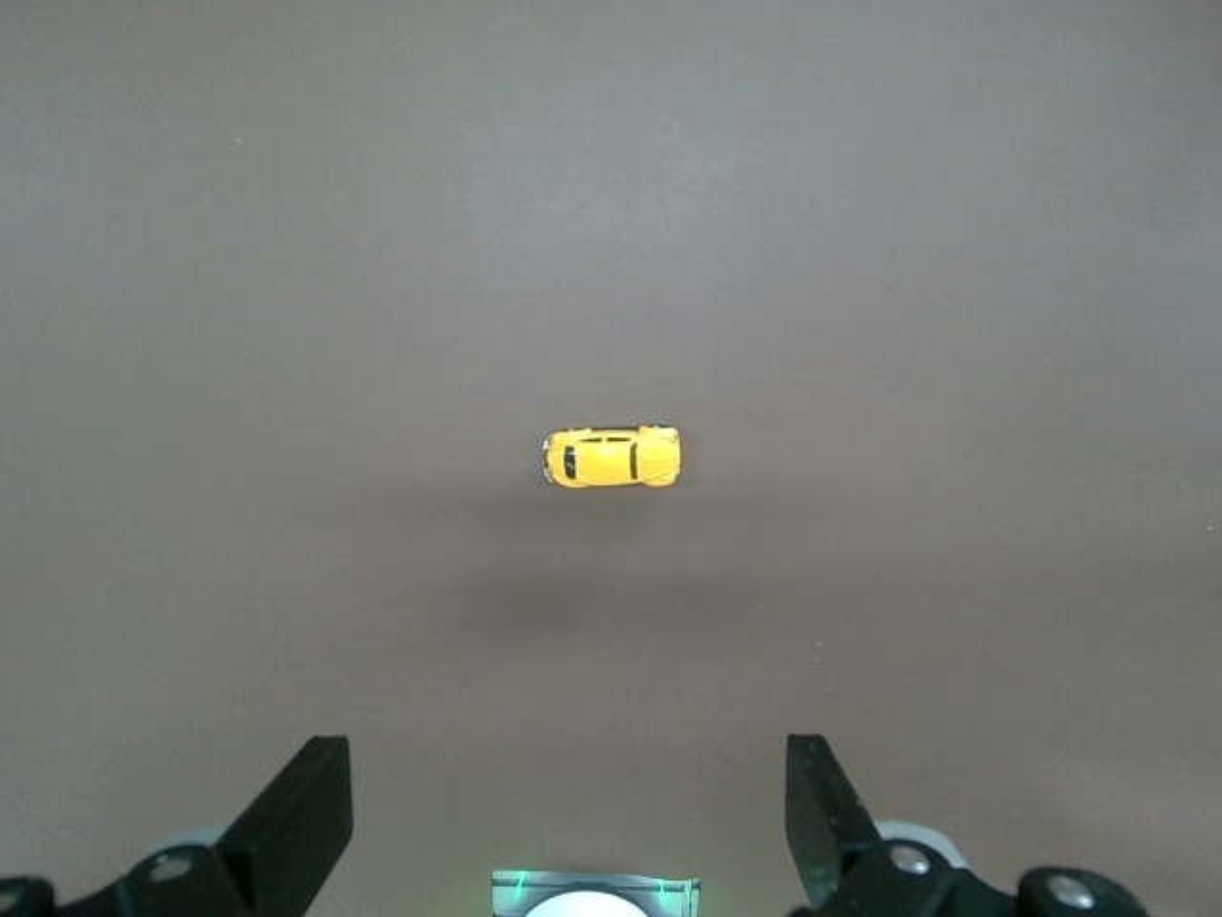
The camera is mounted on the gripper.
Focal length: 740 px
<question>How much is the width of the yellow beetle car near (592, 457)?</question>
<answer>1.8 in</answer>
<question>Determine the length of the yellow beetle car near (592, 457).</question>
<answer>4.3 in</answer>
